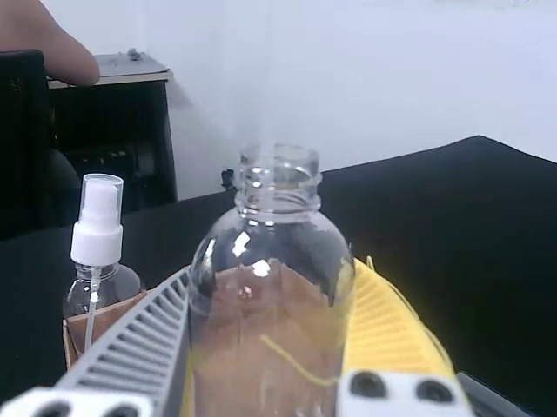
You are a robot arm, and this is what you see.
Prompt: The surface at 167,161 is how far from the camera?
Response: approx. 1.672 m

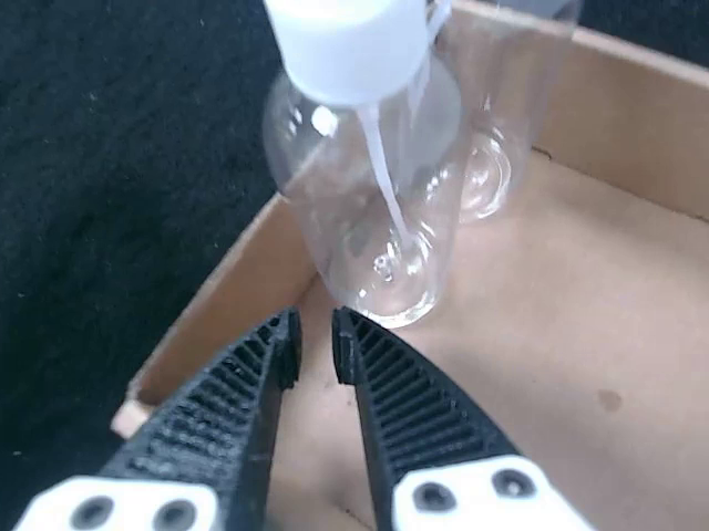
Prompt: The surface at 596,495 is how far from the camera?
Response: approx. 0.140 m

